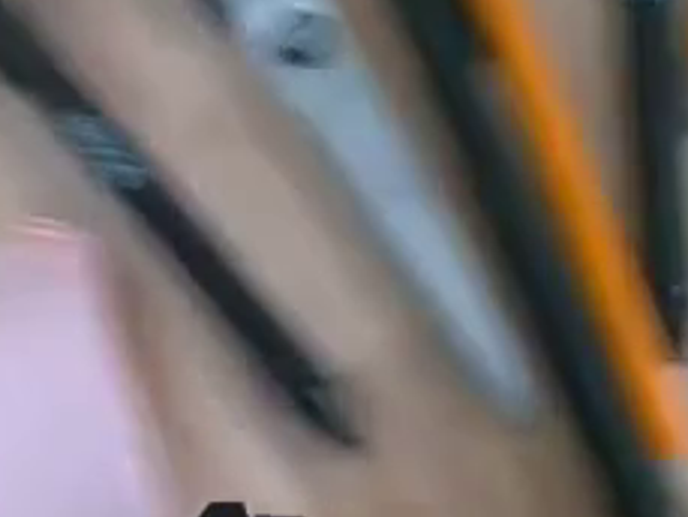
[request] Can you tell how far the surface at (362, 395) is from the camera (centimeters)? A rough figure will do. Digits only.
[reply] 18
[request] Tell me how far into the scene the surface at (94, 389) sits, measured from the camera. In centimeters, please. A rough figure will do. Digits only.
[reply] 17
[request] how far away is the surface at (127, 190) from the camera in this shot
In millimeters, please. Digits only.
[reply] 184
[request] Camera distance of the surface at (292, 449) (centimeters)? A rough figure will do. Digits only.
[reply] 17
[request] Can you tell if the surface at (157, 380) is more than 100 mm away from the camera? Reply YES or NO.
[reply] YES
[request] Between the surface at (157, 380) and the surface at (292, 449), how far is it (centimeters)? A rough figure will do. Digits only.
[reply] 3
